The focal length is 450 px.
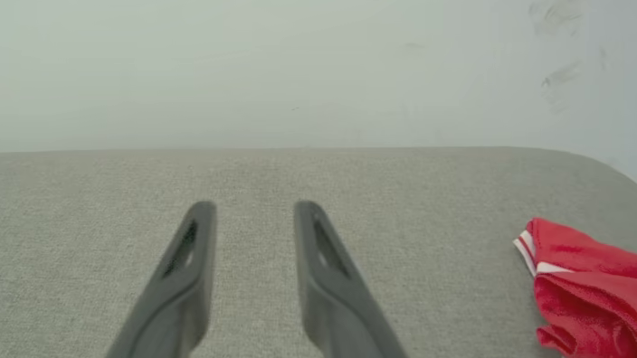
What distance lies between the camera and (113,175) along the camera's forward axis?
446 millimetres

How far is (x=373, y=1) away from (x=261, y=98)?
0.204 meters

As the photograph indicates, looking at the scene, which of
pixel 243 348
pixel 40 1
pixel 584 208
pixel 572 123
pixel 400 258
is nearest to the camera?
pixel 243 348

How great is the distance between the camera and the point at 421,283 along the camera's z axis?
1.059 feet

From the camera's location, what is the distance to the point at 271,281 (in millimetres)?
314

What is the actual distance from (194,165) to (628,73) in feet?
1.998

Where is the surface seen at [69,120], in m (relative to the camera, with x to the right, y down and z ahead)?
(-0.406, -0.097, 0.670)

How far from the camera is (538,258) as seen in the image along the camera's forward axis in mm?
332

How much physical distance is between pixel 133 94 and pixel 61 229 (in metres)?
0.352

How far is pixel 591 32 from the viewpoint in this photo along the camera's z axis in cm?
64.2

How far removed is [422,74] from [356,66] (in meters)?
0.095

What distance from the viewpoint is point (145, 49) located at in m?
0.622

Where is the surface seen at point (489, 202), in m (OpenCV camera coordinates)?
(0.151, 0.021, 0.422)

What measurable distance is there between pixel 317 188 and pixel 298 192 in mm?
20

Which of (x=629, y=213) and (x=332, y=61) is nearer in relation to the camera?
(x=629, y=213)

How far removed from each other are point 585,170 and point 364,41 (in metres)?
0.312

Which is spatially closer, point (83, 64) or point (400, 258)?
point (400, 258)

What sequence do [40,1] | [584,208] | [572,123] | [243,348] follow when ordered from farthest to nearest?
[572,123] > [40,1] > [584,208] > [243,348]

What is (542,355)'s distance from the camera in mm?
281

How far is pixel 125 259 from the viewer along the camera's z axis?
0.326m

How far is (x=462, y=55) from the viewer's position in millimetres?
652

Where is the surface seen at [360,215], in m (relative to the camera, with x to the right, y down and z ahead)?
(0.035, 0.031, 0.391)

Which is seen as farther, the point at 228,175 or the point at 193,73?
the point at 193,73
